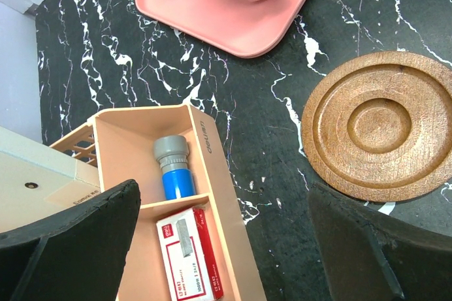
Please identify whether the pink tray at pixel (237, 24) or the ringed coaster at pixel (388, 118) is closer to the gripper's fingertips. the ringed coaster
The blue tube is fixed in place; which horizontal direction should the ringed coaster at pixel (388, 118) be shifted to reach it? left
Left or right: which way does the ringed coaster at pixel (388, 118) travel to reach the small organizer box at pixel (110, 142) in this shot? left
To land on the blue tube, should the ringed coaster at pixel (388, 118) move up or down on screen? down
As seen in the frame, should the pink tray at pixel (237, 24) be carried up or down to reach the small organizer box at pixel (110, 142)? down
